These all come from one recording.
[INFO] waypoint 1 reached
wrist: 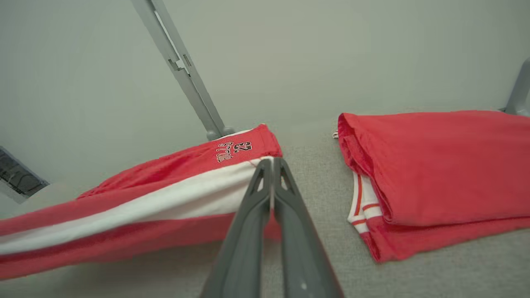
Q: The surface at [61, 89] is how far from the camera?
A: 68.0cm.
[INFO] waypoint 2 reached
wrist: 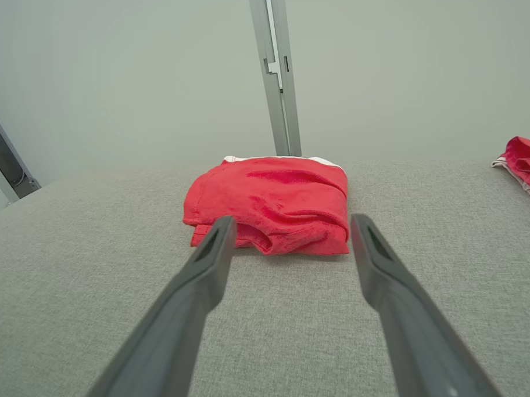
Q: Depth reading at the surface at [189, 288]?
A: 7.9cm from the camera.
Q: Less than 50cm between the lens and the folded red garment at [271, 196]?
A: yes
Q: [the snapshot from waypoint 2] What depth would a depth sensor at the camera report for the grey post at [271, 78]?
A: The camera is 73.0cm from the grey post at [271, 78].
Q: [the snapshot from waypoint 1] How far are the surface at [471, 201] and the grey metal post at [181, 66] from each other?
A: It comes to 68.6cm.
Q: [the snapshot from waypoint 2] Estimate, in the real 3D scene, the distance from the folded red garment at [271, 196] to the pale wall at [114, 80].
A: approx 79.9cm
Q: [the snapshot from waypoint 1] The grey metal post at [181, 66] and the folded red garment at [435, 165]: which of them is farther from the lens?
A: Probably the grey metal post.
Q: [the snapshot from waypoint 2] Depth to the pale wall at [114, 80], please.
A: It's roughly 85.1cm from the lens.
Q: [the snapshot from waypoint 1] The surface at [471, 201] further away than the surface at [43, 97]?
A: no
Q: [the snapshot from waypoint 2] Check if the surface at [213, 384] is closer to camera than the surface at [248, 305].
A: yes
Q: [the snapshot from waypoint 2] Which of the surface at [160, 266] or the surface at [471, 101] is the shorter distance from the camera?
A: The surface at [160, 266] is nearer.
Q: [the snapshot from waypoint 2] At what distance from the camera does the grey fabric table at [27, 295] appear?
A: The depth is 30.4cm.
